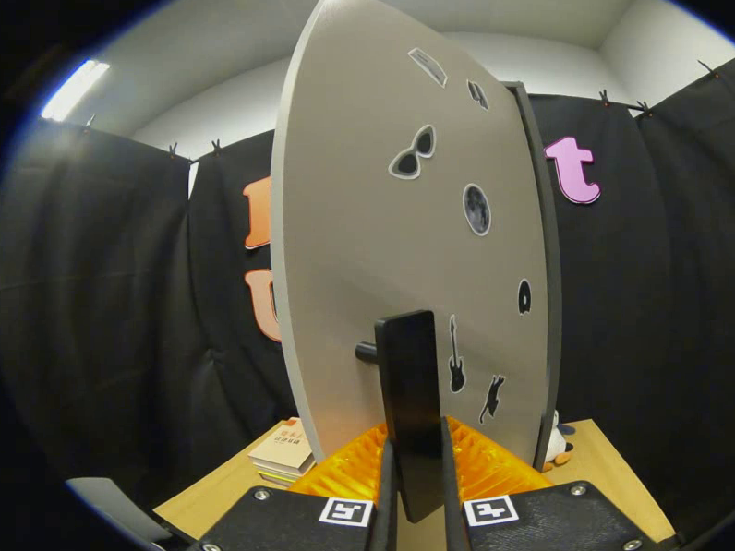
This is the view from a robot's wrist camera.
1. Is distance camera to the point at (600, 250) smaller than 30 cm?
No.
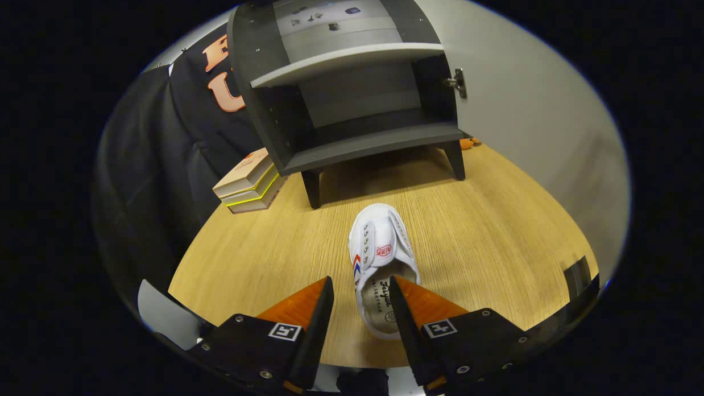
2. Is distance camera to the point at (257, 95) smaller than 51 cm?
Yes.
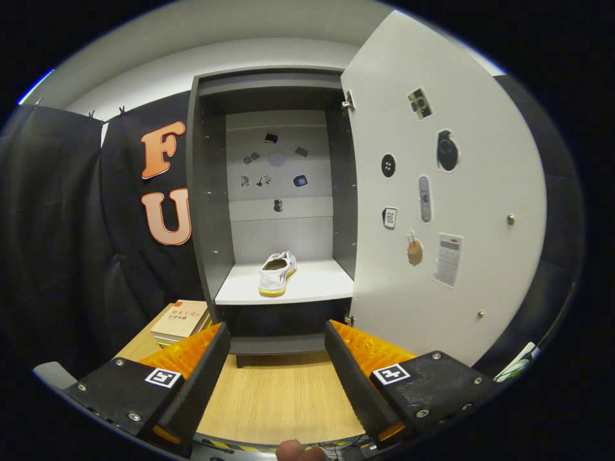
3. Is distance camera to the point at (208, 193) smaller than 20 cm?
No.
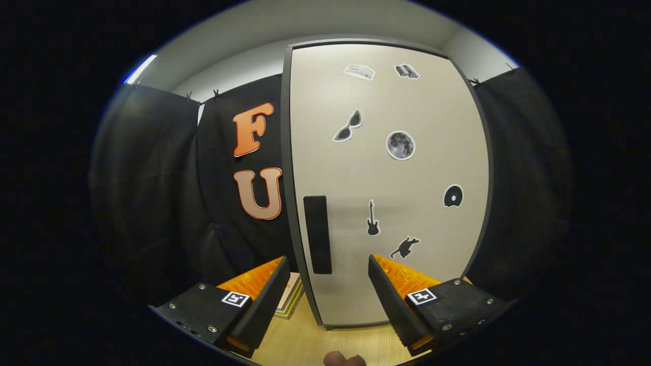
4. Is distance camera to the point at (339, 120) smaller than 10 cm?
No.
